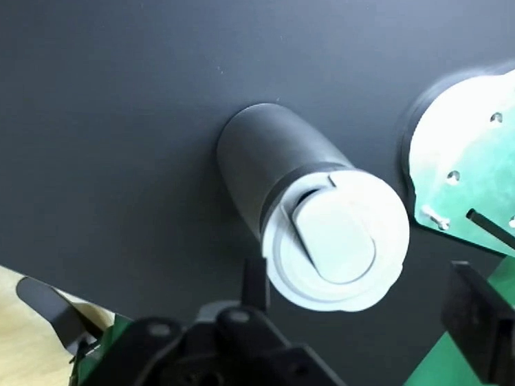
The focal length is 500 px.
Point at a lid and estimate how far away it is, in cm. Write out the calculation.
Pixel: (336, 224)
Opposite edges: (262, 240), (408, 240)
Size in pixels = 408 - 262 = 146 px
Physical size ≈ 8.7 cm
Distance from the camera = focal length × physical size / size in pixels = 500 × 8.7 / 146 = 29.8 cm
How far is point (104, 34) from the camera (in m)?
0.43
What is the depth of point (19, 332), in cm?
131.7
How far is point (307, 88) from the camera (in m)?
0.49
